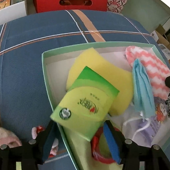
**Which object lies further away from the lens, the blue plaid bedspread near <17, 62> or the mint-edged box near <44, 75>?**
blue plaid bedspread

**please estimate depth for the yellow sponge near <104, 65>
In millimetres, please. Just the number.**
144

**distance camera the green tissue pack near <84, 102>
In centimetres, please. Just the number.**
9.4

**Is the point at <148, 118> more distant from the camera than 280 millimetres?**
no

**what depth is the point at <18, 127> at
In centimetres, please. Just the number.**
11.1

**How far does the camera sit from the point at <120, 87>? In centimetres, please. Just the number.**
13.7

